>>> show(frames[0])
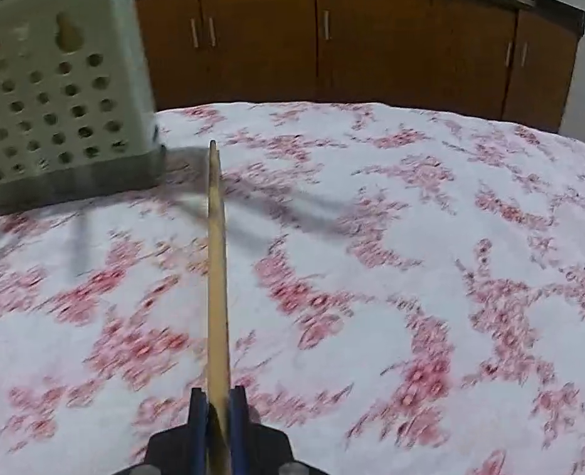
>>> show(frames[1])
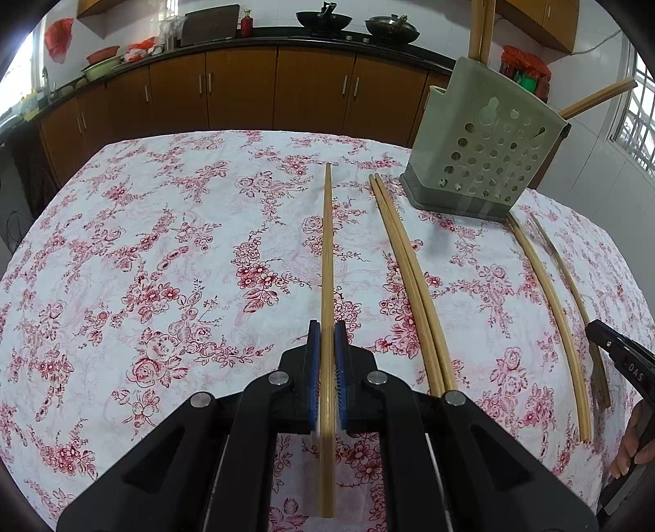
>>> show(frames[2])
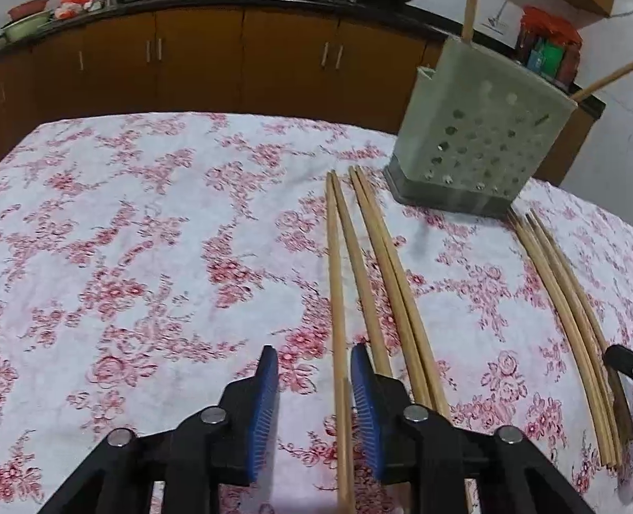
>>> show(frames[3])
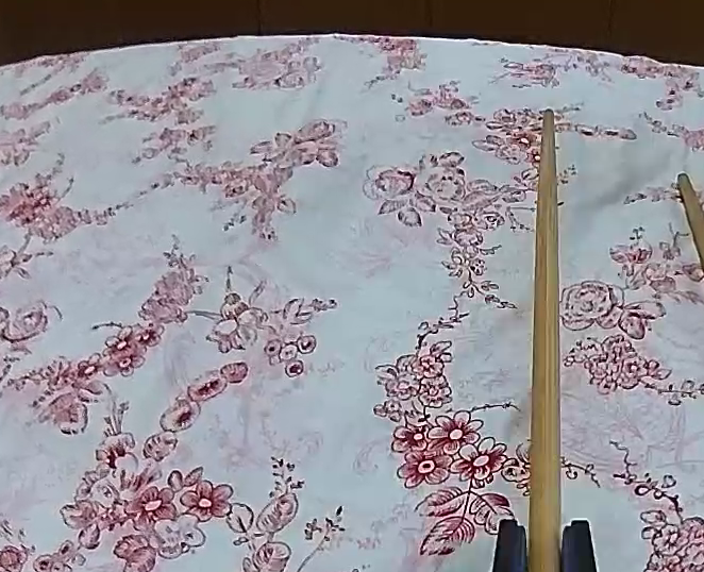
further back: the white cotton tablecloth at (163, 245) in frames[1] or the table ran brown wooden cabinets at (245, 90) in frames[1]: The table ran brown wooden cabinets
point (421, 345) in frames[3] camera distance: 16.5 cm
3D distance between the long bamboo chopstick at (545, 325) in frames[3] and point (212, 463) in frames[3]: 8.9 cm
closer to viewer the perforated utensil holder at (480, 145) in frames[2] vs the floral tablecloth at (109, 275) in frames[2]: The floral tablecloth
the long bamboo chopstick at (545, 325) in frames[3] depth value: 16.2 cm
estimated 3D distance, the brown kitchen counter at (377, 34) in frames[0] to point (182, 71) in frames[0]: 70.1 cm
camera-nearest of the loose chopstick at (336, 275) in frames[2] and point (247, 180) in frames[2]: The loose chopstick at (336, 275) in frames[2]
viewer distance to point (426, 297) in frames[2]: 19.1 cm
